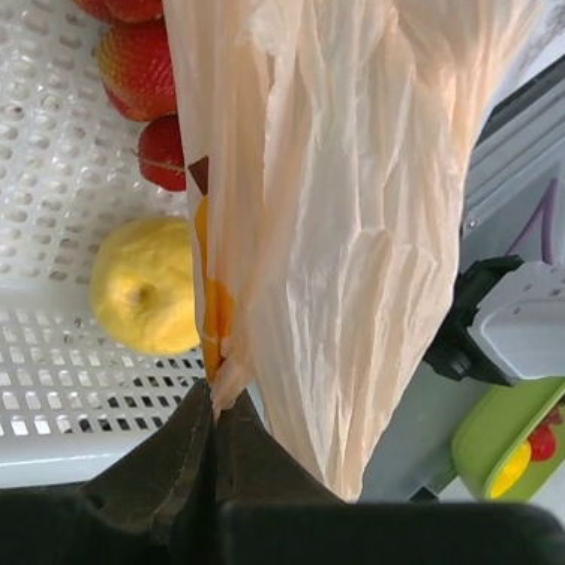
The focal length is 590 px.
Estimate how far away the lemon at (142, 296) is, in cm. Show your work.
Real span ≈ 6.6 cm
Edges: (136, 220), (147, 353)
Span in the image = √((147 − 136)² + (353 − 220)²) = 133 px
Depth = focal length × real span ÷ span in the image = 590 × 6.6 ÷ 133 = 29.3 cm
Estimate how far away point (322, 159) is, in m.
0.139
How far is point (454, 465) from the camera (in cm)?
81.6
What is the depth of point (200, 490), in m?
0.085
